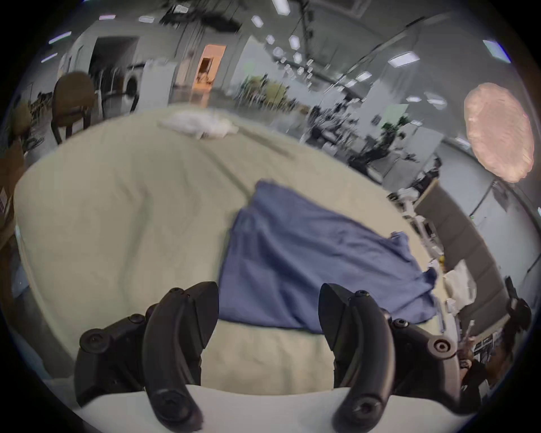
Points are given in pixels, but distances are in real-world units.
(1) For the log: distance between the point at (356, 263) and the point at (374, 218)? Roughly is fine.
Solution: approx. 31 cm
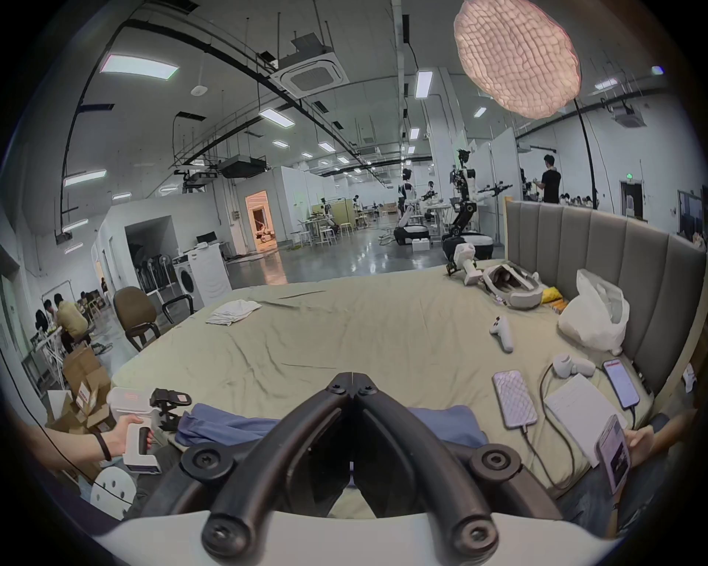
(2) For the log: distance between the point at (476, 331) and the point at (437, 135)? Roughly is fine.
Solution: approx. 631 cm
